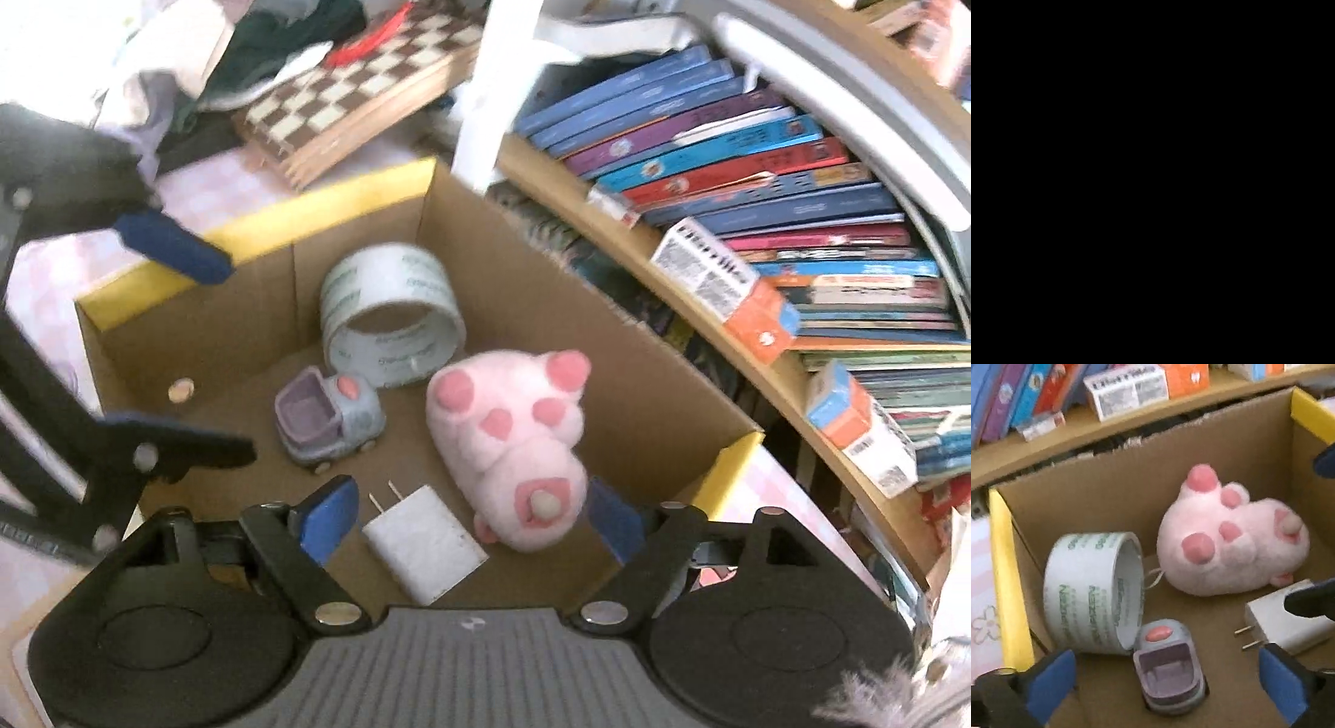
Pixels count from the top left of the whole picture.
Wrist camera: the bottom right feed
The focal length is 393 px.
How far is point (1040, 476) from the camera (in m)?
0.25
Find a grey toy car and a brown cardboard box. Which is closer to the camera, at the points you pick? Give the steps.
Grey toy car: at (1170, 667), depth ~ 22.9 cm
Brown cardboard box: at (1141, 478), depth ~ 27.6 cm
Comparison: 22.9 < 27.6
Closer to the camera: grey toy car
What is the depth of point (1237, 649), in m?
0.26
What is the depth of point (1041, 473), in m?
0.25
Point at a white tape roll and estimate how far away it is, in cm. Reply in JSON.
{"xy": [1094, 594], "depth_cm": 22.4}
